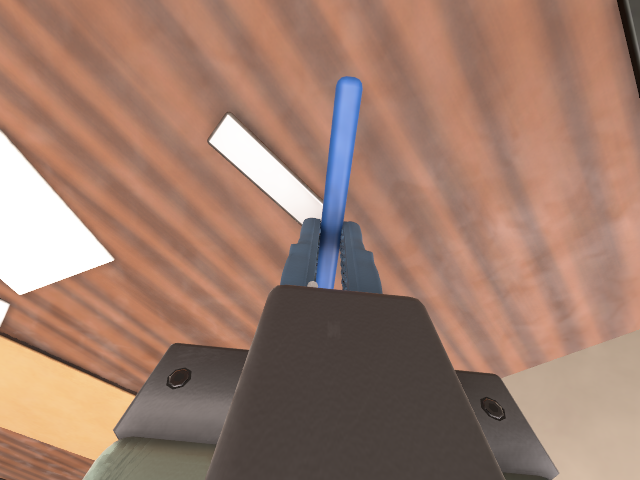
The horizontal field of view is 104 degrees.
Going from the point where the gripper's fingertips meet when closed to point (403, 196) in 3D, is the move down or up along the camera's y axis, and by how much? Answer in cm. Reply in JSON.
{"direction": "up", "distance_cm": 3.5}

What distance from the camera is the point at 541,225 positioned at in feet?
0.808

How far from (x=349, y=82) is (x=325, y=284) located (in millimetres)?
119

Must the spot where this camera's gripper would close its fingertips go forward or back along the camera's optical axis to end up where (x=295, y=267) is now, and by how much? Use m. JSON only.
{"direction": "back", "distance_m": 0.057}

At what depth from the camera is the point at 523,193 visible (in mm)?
233

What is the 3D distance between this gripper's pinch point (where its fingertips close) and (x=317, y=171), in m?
0.087

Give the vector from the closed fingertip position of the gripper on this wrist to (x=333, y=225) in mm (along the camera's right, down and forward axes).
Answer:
(1, -3, -14)

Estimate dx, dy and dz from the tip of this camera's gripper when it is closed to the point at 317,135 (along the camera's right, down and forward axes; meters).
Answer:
(-0.009, -0.085, 0.050)

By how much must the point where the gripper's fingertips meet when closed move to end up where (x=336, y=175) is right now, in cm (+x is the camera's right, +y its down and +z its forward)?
(0.2, -3.1, -2.5)

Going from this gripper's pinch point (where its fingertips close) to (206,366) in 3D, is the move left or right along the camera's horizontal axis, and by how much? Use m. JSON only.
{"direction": "left", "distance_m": 0.033}

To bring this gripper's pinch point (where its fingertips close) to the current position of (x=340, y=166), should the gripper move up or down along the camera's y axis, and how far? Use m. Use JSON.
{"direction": "up", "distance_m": 0.035}

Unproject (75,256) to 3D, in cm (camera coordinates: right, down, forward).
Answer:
(-28.0, 1.9, 28.8)

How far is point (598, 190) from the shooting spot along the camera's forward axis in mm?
228

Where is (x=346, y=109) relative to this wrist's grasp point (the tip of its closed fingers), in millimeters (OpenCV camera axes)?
(7, -61, -39)

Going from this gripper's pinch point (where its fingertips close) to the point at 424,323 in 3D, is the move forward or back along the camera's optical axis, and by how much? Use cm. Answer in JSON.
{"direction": "back", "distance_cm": 12.4}

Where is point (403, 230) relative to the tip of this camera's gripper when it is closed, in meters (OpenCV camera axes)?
(0.078, -0.004, 0.088)

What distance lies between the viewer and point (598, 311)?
292 mm

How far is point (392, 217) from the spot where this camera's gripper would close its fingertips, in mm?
106
